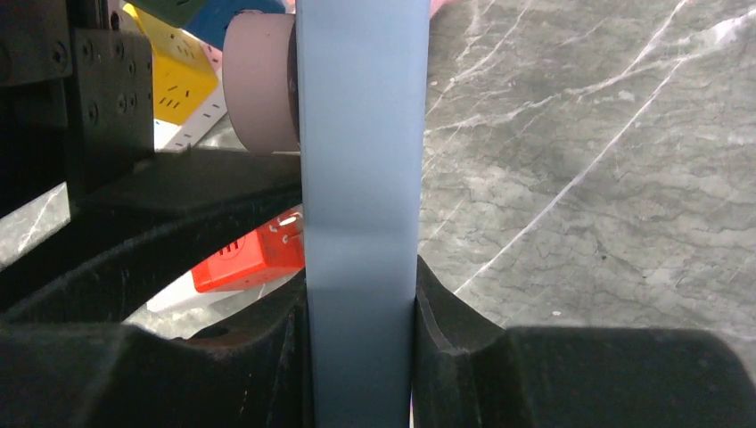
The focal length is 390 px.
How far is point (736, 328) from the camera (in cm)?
19.9
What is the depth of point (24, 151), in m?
0.095
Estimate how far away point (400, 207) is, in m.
0.090
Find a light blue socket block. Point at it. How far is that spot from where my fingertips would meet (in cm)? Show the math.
Where the fingertips would meet: at (370, 261), depth ≈ 14.9 cm
Light blue socket block: at (360, 37), depth ≈ 7.8 cm
Ahead = object depth − fingertip depth = 7.8 − 14.9 = -7.1 cm
Right of the fingertips ≈ 0.1 cm
Down from the fingertips ≈ -5.4 cm
Total distance = √(ahead² + right² + down²) = √((-7.1)² + 0.1² + (-5.4)²) = 8.9 cm
